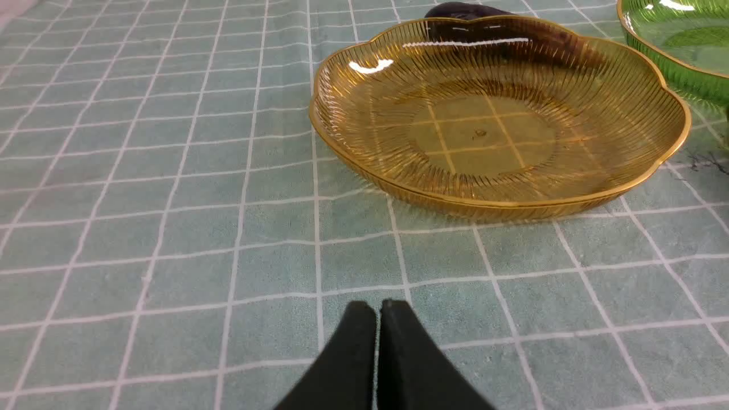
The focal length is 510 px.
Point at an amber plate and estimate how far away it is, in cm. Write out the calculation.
Location: (365, 171)
Edge pixels: (314, 76), (670, 156)
Span in the image = sqrt((670 - 314)^2 + (156 - 76)^2) = 365 px
Actual span: about 23.4 cm
Distance from the camera = focal length * actual span / span in the image = 510 * 23.4 / 365 = 32.7 cm
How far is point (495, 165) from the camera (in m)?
0.352
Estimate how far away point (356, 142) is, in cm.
37.7
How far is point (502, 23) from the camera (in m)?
0.434
